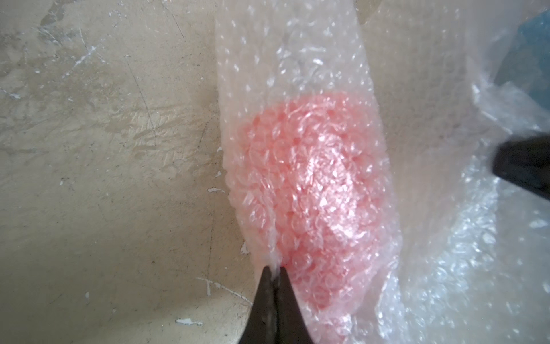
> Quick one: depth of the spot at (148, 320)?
I'd estimate 13.3 centimetres.
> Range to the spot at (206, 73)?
17.4 centimetres.
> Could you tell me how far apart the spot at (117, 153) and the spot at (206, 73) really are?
roughly 9.6 centimetres
